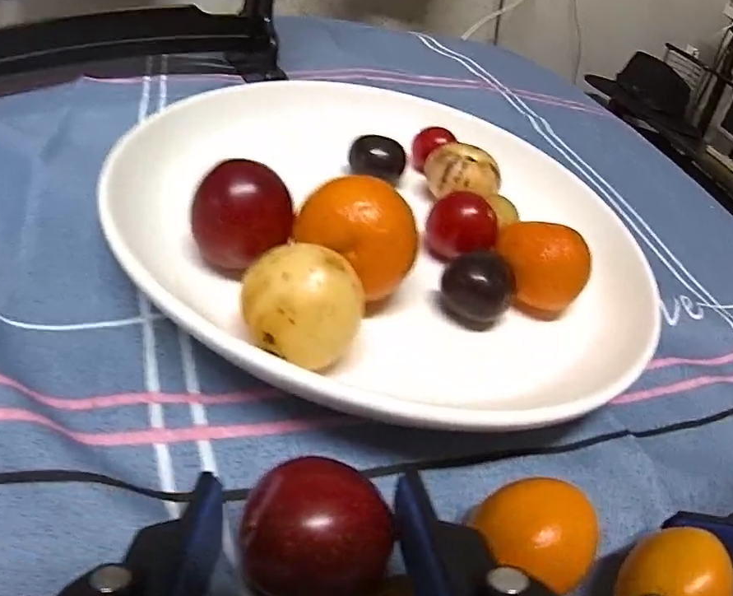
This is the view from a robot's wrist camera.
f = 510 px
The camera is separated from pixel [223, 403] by 6 inches.
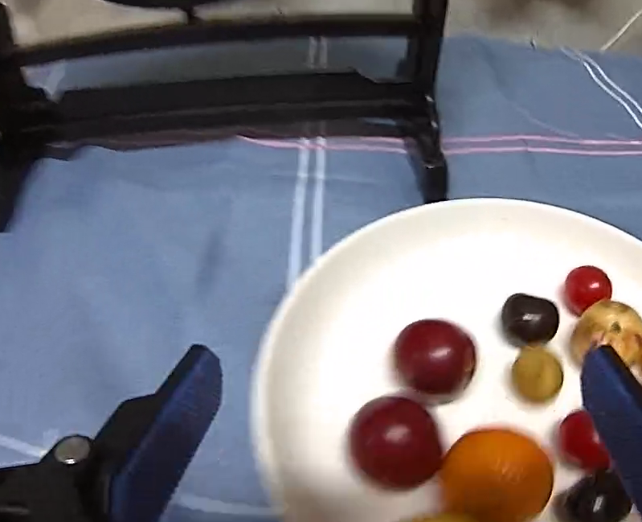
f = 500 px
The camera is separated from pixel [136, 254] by 12 inches.
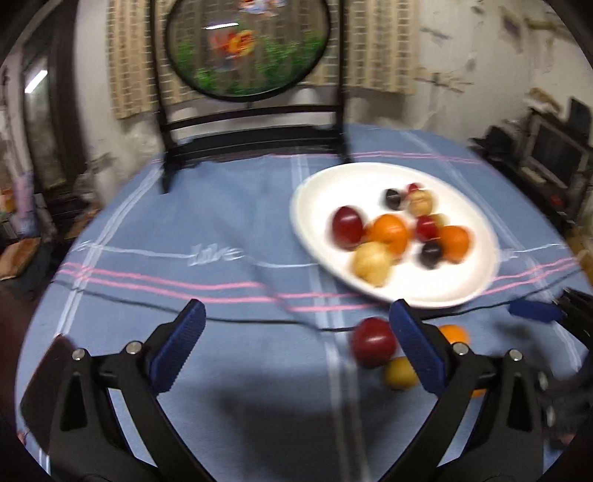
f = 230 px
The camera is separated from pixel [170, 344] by 3 inches.
